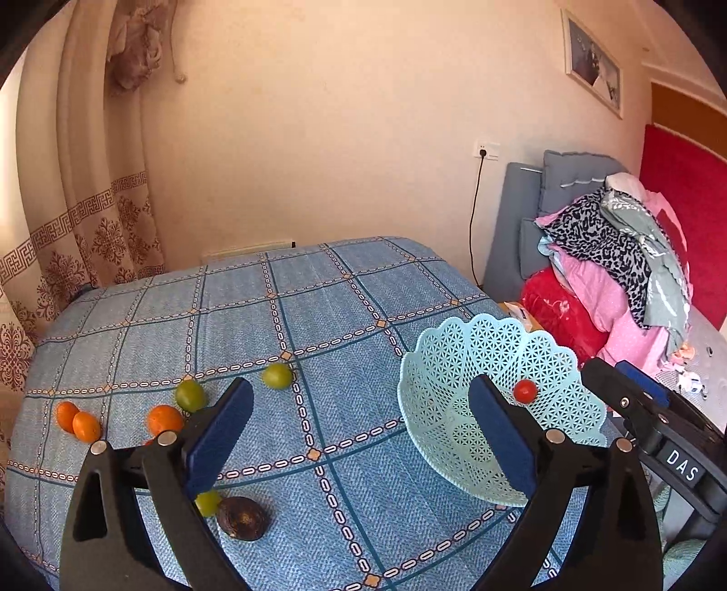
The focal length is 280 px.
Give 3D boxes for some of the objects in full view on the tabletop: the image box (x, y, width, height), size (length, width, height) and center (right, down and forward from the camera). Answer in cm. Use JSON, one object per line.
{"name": "green lime", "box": [261, 363, 32, 26], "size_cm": [3.2, 1.8, 2.2], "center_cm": [-9.1, 8.9, 27.8]}

